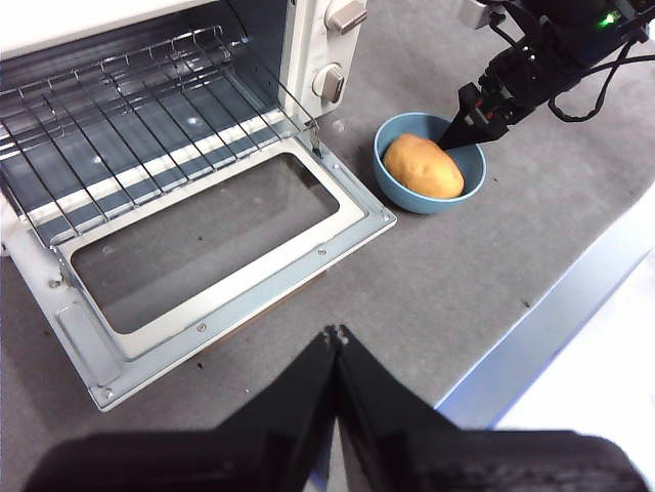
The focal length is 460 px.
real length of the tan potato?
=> 3.5 inches
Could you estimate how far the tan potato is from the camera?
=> 18.7 inches
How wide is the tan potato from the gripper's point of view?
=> 2.1 inches
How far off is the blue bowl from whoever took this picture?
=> 20.4 inches
